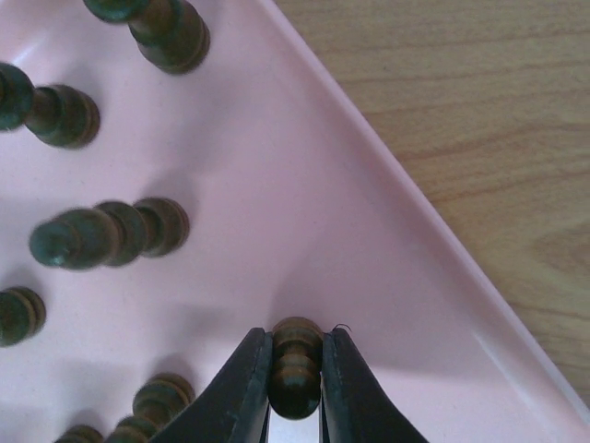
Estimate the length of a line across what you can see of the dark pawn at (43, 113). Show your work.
Real span ≈ 1.4 cm
Edges: (37, 137), (52, 85)
Apparent span = sqrt((52 - 37)^2 + (137 - 85)^2) = 54 px
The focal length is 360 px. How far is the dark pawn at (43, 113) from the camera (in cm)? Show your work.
Distance from the camera = focal length * real span / apparent span = 360 * 1.4 / 54 = 9.3 cm
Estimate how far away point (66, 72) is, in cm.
10.2
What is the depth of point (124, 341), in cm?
10.6
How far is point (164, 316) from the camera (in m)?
0.104
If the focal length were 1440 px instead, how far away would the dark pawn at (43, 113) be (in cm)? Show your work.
Distance from the camera = focal length * real span / apparent span = 1440 * 1.4 / 54 = 37.3 cm
